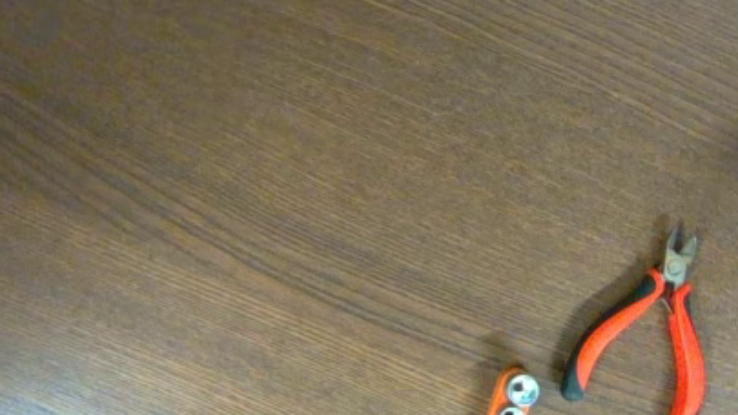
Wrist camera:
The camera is 12.6 inches above the table.
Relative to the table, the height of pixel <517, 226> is 0.0 inches.
